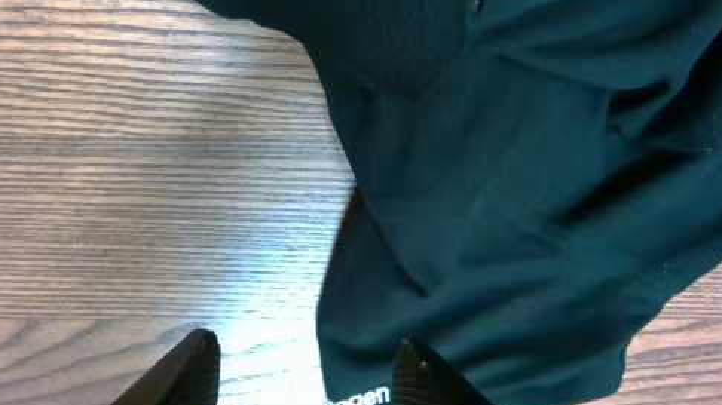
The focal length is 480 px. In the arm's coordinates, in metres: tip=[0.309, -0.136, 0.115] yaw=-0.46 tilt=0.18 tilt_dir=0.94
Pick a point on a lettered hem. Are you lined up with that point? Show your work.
Lettered hem: at (358, 398)
Going straight down, the gripper lands at: (300, 184)
Offset right in the picture ≈ 0.029 m
Offset up in the picture ≈ -0.107 m
Picture right, in the arm's axes = (cos(yaw), sin(yaw)) = (cos(-0.46), sin(-0.46)) = (0.896, -0.444)
Picture up, in the arm's axes = (-sin(yaw), cos(yaw)) = (0.444, 0.896)
Move = offset right * picture right + offset up * picture up = 0.029 * (0.896, -0.444) + (-0.107) * (0.444, 0.896) = (-0.022, -0.109) m
New position = tip + move = (0.309, -0.136) + (-0.022, -0.109) = (0.287, -0.245) m
Length of the move = sqrt((-0.022)^2 + (-0.109)^2) = 0.111 m
Lined up (within 0.02 m)? 0.111 >= 0.02, so no
